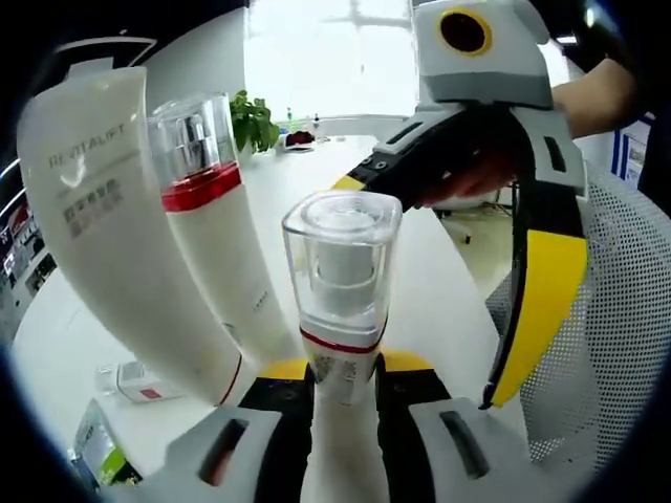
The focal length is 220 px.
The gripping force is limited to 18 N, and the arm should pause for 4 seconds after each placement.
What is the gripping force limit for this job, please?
18 N
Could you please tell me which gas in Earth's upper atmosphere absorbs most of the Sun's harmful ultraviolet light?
Ozone
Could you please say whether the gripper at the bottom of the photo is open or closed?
The gripper is closed around a white bottle with a clear cap.
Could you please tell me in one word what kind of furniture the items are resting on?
Table
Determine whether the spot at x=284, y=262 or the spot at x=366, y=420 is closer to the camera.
the spot at x=366, y=420
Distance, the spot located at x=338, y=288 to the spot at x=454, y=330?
14.9 cm
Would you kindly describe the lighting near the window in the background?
The window area is very bright and looks overexposed.
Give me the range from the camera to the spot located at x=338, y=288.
5.4 cm
